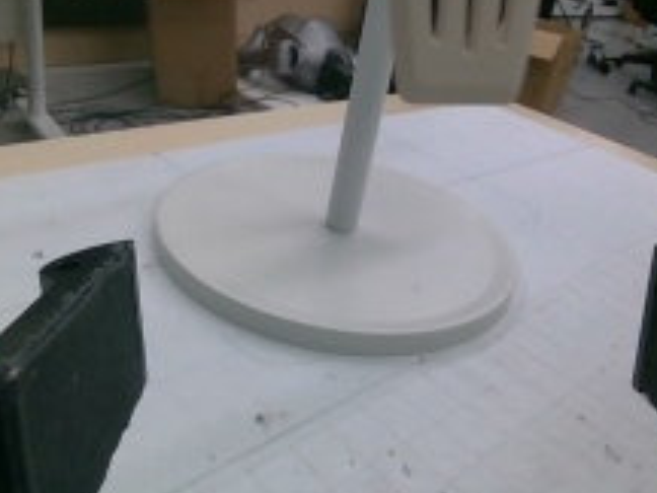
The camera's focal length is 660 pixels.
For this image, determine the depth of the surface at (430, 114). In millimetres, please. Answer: 647 mm
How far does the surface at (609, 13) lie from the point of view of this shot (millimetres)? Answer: 3990 mm
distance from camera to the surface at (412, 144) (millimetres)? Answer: 564 mm
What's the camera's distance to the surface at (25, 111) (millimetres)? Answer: 2092 mm
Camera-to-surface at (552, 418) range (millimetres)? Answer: 287 mm
